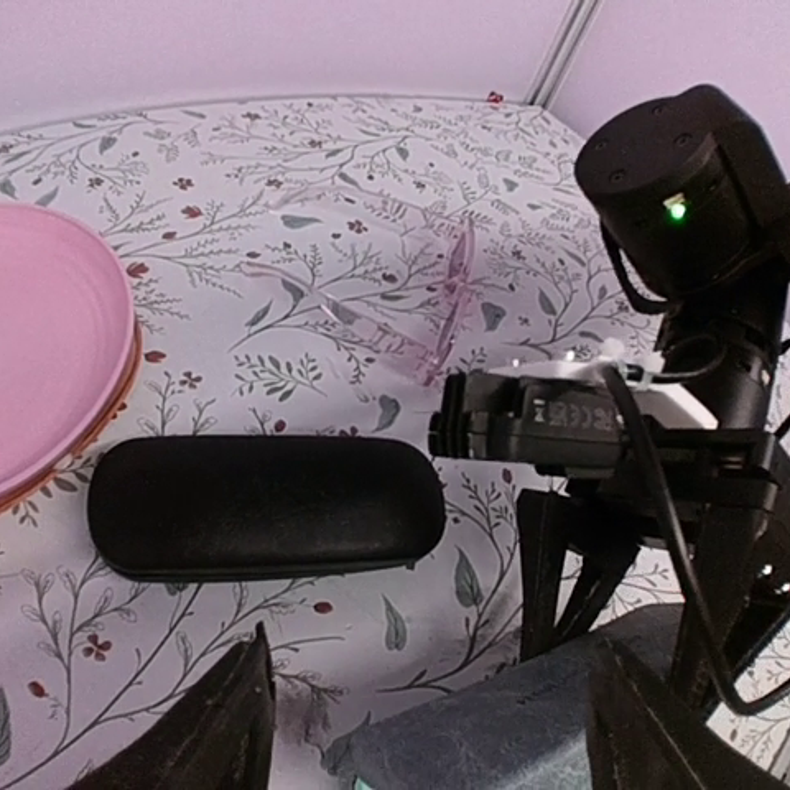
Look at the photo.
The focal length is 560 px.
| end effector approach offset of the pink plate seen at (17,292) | 7.4 inches |
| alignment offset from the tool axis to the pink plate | 9.1 inches left, 1.0 inches up |
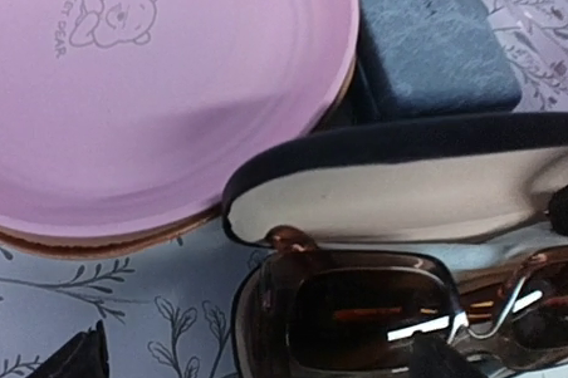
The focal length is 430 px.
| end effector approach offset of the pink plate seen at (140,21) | 4.5 inches |
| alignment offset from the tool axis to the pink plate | 1.9 inches left, 2.3 inches up |
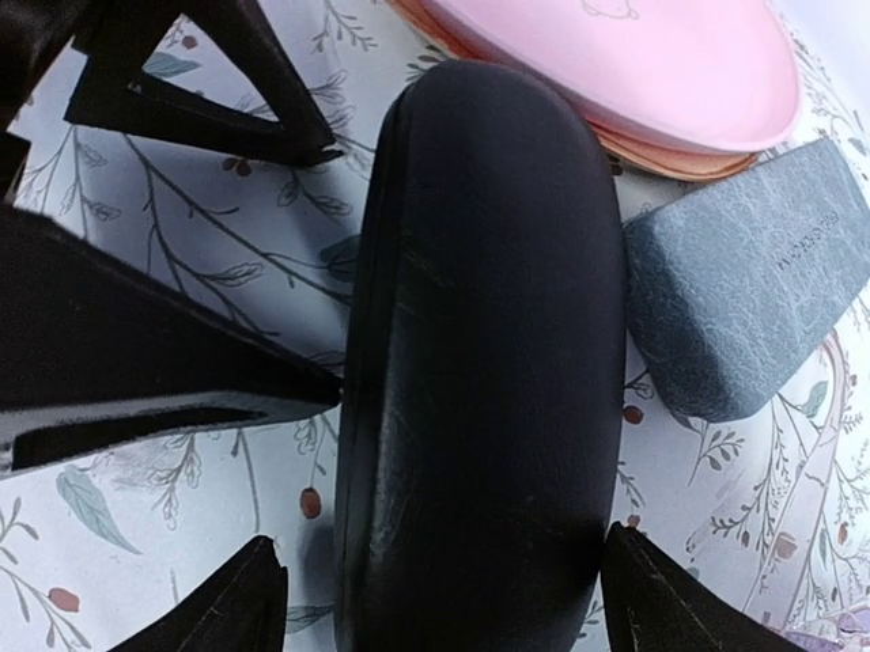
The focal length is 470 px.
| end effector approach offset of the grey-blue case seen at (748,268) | 2.0 inches |
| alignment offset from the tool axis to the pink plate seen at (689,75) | 4.1 inches right, 4.5 inches up |
